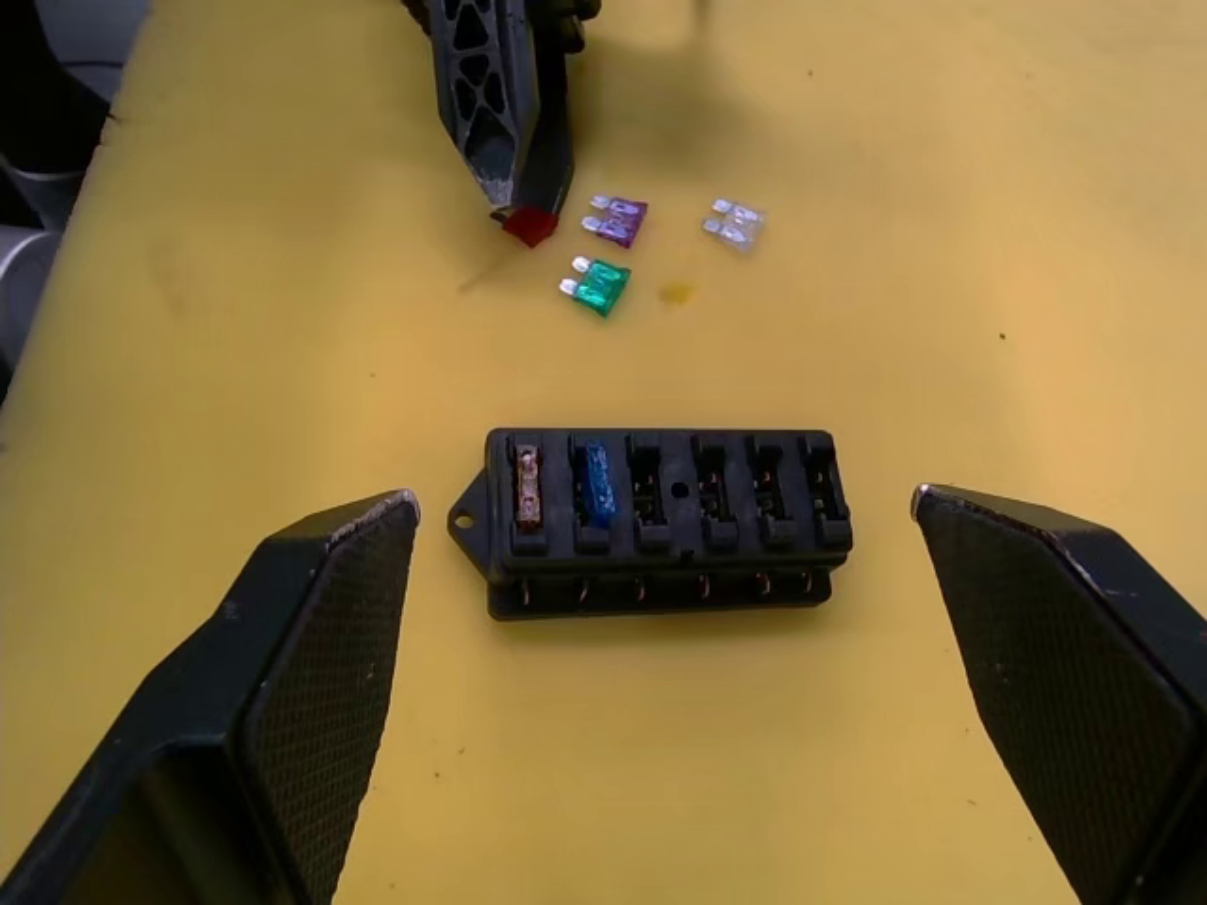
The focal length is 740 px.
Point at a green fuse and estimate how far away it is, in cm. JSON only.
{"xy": [600, 283], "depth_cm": 23.2}
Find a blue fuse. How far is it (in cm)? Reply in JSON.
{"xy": [600, 500], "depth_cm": 16.9}
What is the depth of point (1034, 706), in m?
0.078
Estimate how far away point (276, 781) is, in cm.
6.0
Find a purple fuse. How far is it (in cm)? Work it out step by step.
Pixel: (623, 215)
Endpoints: (592, 207), (637, 226)
Span in the image = sqrt((637 - 592)^2 + (226 - 207)^2) = 49 px
Actual span: about 1.7 cm
Distance from the camera = focal length * actual span / span in the image = 740 * 1.7 / 49 = 25.7 cm
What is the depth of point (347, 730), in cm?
7.6
